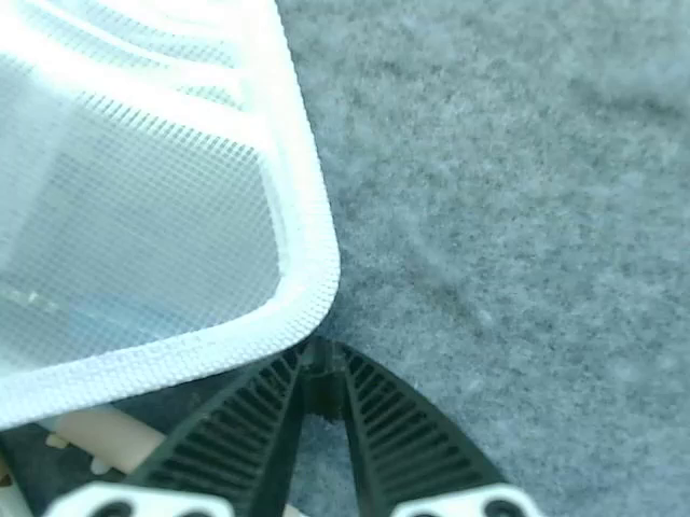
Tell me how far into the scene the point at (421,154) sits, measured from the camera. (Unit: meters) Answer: About 0.145 m
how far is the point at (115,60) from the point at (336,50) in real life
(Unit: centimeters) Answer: About 6.9 cm
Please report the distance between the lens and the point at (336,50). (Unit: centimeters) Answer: About 15.1 cm
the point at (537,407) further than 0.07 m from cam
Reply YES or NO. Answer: YES
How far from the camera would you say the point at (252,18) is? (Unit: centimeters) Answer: About 15.1 cm
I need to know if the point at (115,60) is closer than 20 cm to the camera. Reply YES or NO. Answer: YES
